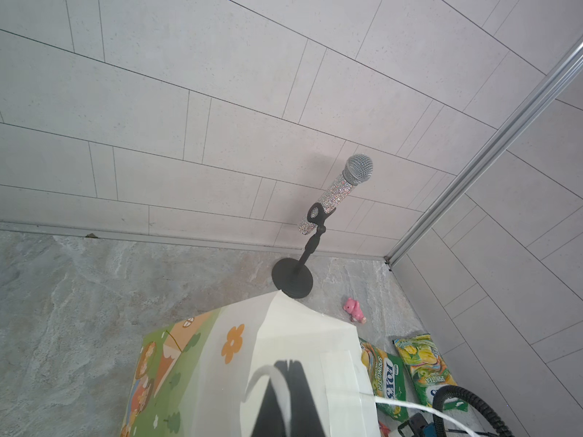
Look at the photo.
- the point at (374, 274) range from camera: 79 cm
- lens-to-point at (67, 241) distance: 49 cm
- estimated depth of the point at (546, 287): 53 cm
